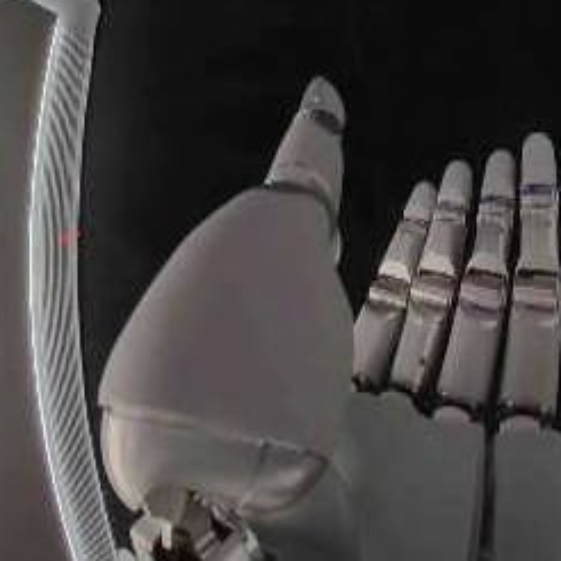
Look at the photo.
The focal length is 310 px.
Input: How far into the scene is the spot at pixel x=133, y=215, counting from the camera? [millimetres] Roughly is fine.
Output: 1054
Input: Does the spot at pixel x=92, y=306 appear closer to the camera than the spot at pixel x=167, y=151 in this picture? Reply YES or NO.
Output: NO
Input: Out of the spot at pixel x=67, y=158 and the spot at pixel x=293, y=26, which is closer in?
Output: spot at pixel x=293, y=26
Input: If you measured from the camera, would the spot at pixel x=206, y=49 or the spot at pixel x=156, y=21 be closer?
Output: spot at pixel x=206, y=49
